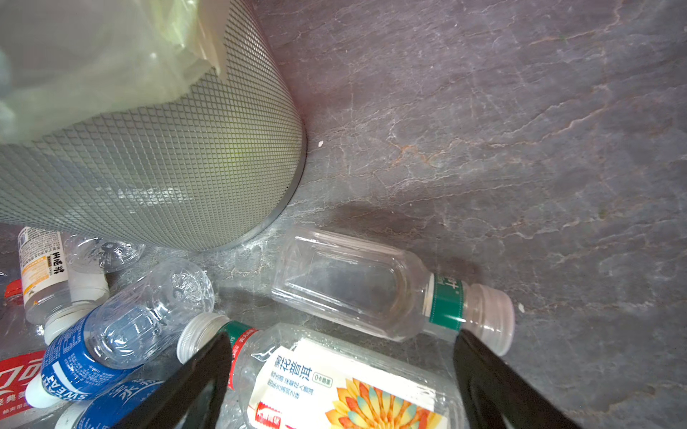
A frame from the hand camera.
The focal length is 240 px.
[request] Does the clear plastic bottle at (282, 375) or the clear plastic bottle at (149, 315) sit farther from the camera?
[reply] clear plastic bottle at (149, 315)
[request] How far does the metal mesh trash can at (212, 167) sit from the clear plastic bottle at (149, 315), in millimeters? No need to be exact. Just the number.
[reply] 131
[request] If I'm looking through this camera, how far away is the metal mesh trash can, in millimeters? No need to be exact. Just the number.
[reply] 168
